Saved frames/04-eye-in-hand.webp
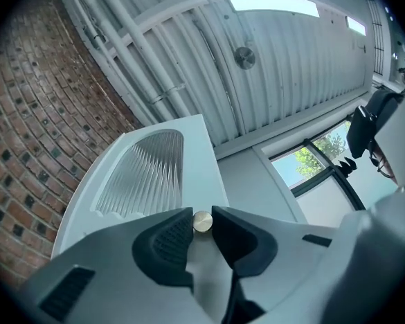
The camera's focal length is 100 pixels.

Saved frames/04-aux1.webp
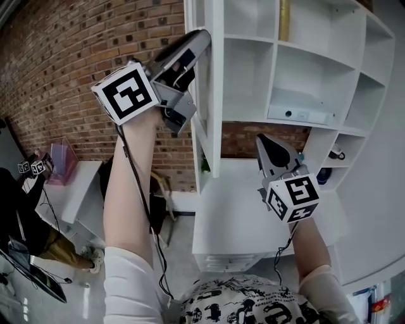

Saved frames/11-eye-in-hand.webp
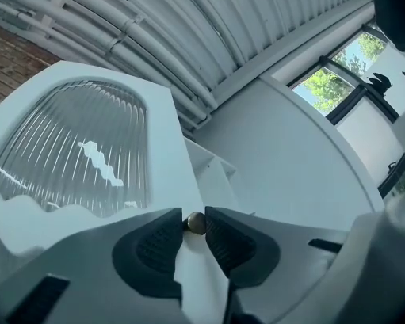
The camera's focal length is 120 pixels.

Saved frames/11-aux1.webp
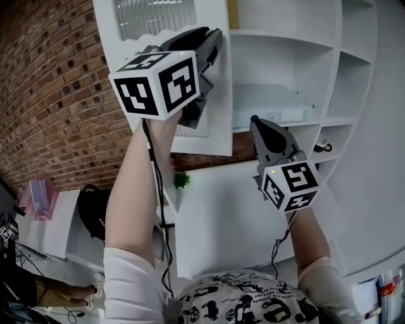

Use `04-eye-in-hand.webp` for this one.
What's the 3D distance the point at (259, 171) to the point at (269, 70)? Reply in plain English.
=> Roughly 55.6 inches in a straight line.
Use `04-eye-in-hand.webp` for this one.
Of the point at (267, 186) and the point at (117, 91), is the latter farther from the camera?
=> No.
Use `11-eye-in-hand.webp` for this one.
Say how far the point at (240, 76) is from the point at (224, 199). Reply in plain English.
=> It comes to 55.0 inches.
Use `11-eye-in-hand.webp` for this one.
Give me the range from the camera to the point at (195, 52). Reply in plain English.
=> About 38.5 inches from the camera.
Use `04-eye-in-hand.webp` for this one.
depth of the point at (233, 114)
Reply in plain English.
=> That's 57.5 inches.
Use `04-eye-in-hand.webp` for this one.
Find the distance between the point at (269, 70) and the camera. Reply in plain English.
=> I'd estimate 38.7 inches.
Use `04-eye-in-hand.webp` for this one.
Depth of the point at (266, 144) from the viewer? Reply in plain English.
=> It's roughly 58.0 inches from the lens.
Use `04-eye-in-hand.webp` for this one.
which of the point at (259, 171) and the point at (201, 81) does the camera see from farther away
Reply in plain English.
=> The point at (259, 171), it's more distant.
